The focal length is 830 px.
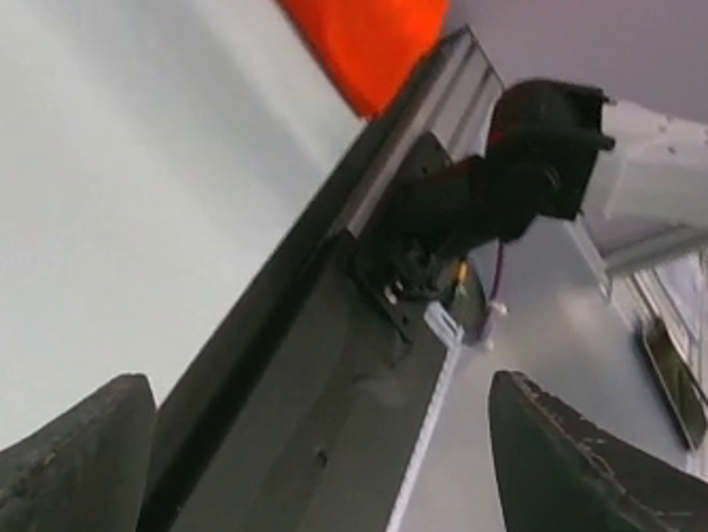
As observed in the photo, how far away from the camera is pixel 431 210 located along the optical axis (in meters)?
0.569

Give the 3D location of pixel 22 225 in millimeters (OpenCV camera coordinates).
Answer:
(-143, -18, 351)

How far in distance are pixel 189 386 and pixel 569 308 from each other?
0.494 m

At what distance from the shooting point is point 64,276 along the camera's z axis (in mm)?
359

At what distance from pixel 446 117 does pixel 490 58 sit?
15.2 cm

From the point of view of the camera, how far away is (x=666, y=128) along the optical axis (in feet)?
1.657

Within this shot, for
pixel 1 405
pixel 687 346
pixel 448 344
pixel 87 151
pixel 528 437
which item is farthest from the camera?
pixel 687 346

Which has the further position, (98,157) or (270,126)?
(270,126)

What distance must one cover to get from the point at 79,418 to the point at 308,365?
35.0 cm

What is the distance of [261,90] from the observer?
52.7 cm

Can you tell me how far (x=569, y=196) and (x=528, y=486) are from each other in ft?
1.347

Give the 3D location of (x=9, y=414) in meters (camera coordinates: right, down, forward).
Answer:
(-0.135, 0.058, 0.316)

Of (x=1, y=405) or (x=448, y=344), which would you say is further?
(x=448, y=344)

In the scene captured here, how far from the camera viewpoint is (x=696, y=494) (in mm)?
90

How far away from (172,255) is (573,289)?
1.686 ft

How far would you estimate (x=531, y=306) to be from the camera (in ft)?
2.391

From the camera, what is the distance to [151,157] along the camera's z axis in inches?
16.85

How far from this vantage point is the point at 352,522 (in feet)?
1.468

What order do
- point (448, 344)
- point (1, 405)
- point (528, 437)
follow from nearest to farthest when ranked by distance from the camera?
point (528, 437) < point (1, 405) < point (448, 344)

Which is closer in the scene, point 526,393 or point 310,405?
point 526,393

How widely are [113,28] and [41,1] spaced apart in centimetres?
4.4

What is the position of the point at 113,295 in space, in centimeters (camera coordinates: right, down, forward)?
(-11.1, 1.3, 37.7)

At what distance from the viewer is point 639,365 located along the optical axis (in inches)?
35.57
